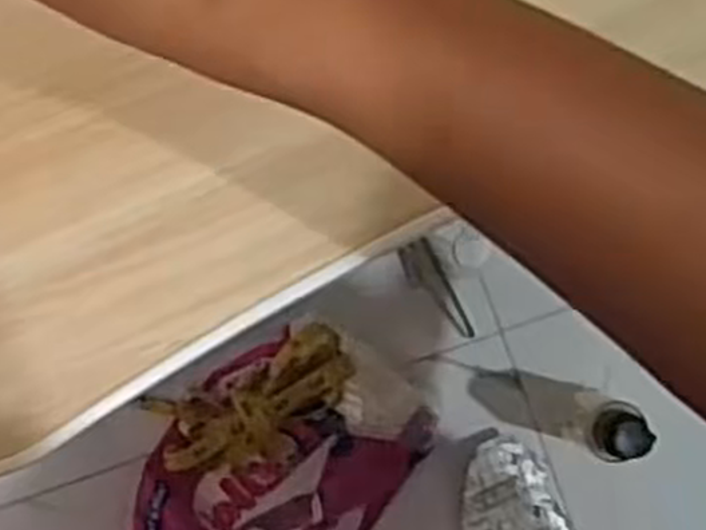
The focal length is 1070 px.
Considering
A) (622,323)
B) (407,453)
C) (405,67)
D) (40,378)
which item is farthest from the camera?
(407,453)

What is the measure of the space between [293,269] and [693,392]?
5.61 inches

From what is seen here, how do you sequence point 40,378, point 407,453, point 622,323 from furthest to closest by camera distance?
point 407,453, point 40,378, point 622,323

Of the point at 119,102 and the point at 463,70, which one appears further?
the point at 119,102

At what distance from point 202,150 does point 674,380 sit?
17.7 centimetres

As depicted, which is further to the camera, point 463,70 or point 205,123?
point 205,123

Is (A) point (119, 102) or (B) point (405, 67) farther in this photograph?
(A) point (119, 102)

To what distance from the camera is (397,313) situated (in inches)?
24.82

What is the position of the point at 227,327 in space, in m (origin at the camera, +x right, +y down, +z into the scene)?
(-0.044, 0.022, 0.381)

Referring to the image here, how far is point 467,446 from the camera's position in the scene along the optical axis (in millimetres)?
615

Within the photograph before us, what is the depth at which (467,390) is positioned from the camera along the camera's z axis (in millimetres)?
637

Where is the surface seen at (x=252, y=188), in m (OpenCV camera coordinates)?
(-0.037, -0.028, 0.389)

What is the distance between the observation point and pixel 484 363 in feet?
2.09

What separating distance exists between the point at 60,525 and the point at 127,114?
56.2 centimetres

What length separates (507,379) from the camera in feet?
2.10

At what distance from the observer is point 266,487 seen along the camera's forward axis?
2.036 feet

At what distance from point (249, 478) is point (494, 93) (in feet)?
1.35

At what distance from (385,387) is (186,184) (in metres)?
0.28

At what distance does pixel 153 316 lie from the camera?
1.267ft

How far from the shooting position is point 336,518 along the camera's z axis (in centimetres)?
62.2

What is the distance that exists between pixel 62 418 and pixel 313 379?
8.97 inches

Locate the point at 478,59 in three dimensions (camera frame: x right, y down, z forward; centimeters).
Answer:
(2.7, -4.6, 25.1)

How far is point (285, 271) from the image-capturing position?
38.8cm
